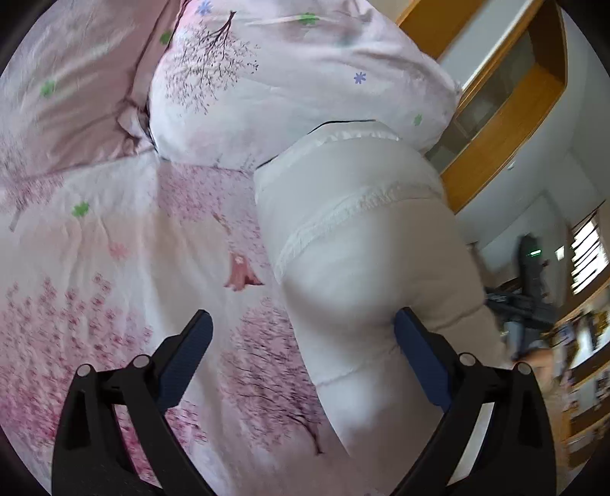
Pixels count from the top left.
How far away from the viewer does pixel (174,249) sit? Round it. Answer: Around 8 inches.
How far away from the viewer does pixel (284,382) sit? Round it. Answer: Around 8 inches.
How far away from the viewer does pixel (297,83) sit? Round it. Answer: Around 10 inches.
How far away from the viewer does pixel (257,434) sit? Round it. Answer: Around 6 inches.
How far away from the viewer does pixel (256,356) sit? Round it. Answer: Around 8 inches.
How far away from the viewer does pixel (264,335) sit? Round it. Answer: Around 8 inches.
